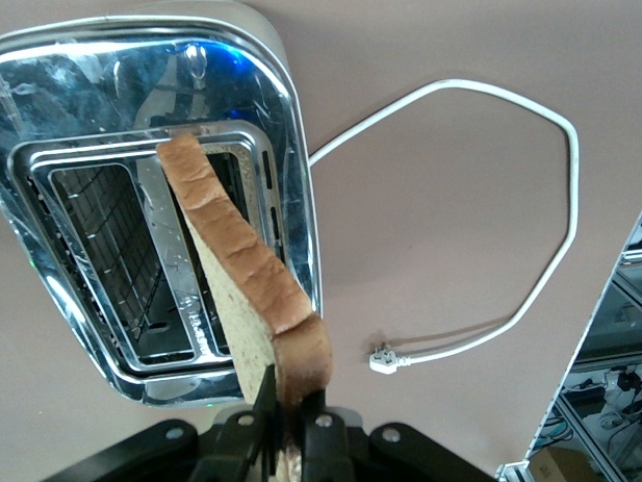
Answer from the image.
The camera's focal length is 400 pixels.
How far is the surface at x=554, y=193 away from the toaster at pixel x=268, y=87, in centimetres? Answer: 38.8
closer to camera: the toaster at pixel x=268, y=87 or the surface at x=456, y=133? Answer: toaster at pixel x=268, y=87
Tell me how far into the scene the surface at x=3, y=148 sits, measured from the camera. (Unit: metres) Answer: 0.177
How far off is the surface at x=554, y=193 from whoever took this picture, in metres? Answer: 0.444
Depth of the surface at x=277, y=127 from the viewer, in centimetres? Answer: 18.9
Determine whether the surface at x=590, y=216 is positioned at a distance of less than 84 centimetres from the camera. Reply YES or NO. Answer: YES
